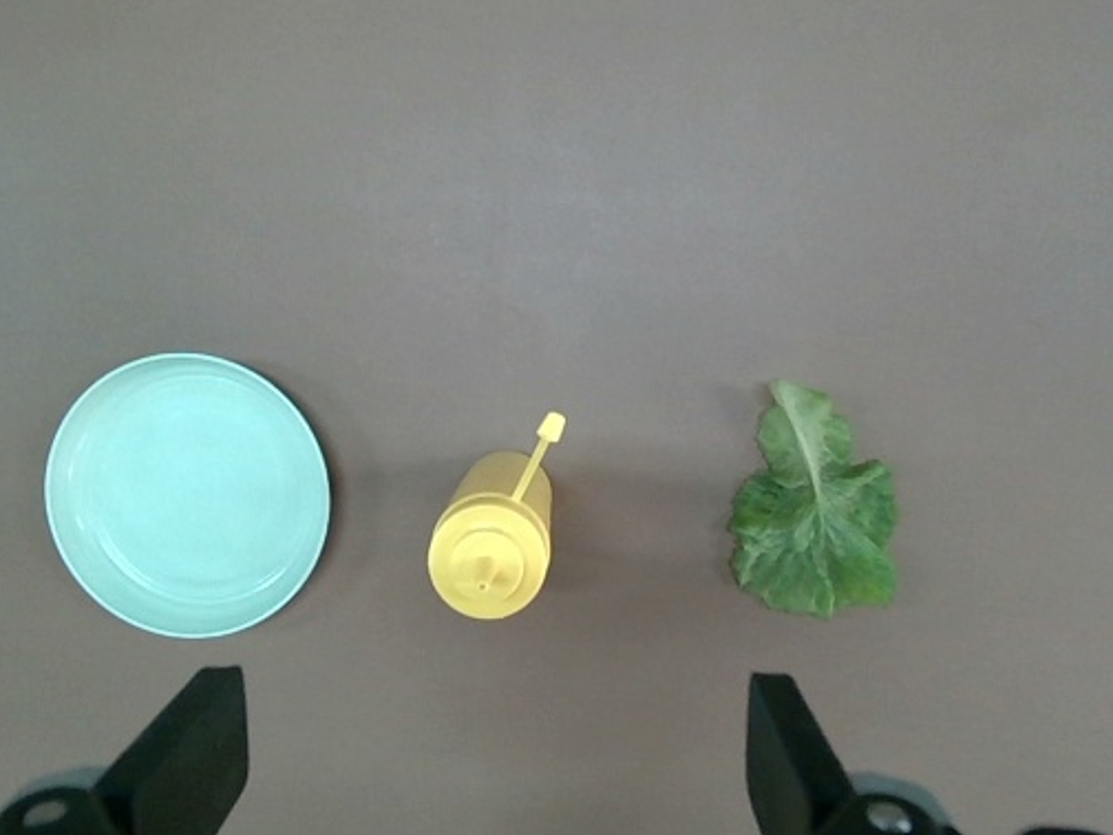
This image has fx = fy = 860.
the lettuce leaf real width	107 mm
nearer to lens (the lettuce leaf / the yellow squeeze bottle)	the yellow squeeze bottle
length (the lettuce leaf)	152 mm
